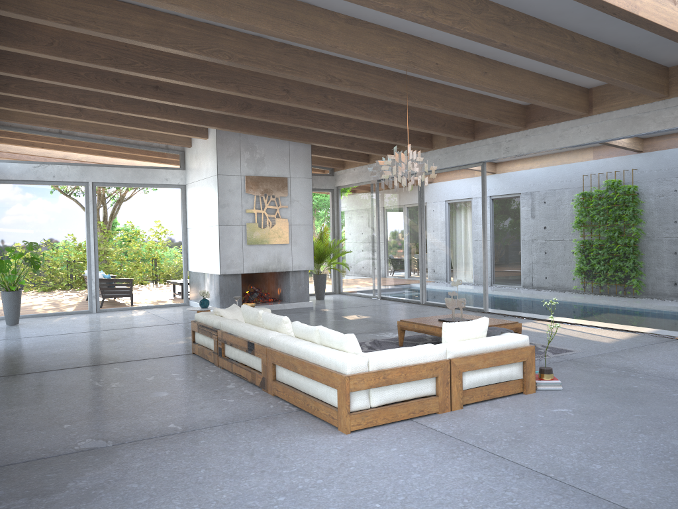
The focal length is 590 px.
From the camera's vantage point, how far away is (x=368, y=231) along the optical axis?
45.3 feet

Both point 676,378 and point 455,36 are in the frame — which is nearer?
point 676,378

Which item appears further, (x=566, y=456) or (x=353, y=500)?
(x=566, y=456)

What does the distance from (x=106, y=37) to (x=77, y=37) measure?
1.12 meters

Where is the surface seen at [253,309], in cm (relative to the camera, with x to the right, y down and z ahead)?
(-91, 59, 629)

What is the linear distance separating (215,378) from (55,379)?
171 centimetres

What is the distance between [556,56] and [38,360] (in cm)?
703

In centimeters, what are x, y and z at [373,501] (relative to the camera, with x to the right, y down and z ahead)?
(18, 131, 312)

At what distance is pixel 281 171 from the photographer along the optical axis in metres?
11.9

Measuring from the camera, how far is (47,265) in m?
11.7

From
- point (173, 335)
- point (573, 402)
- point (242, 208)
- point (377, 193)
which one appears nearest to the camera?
point (573, 402)

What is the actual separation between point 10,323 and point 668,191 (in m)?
12.8

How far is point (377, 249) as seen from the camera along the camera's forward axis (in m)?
13.5

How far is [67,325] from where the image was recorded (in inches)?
402

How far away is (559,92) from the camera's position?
8242 mm

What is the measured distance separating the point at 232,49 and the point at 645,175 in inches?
370

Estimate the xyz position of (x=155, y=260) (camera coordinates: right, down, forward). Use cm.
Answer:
(-399, 14, 1274)

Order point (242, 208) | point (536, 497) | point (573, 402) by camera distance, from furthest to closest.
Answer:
point (242, 208) → point (573, 402) → point (536, 497)

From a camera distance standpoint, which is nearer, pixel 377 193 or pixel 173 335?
pixel 173 335

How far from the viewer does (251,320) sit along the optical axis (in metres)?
6.25

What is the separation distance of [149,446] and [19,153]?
943 centimetres

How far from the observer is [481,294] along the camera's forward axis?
10.8m

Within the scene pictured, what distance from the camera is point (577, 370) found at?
237 inches
